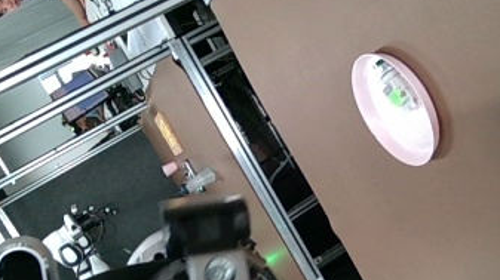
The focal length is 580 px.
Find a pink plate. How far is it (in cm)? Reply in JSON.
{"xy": [402, 120], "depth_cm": 84.5}
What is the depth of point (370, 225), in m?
1.239
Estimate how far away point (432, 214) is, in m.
0.954
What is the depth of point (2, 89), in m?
1.323
